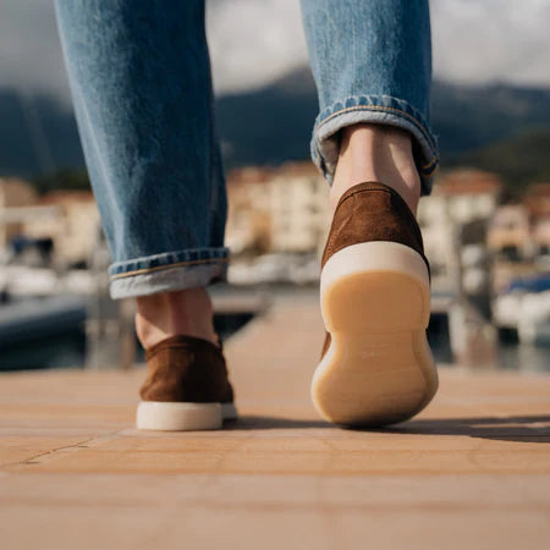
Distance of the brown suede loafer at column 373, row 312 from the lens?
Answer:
Looks like 83.1 cm.
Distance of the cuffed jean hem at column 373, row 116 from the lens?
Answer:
Looks like 86.5 cm.
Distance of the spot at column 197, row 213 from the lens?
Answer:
Looks like 96.7 cm.
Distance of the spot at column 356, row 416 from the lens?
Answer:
Looks like 90.1 cm.
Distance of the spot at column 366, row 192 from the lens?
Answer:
Looks like 86.2 cm.
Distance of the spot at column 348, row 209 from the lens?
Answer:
Looks like 86.3 cm.
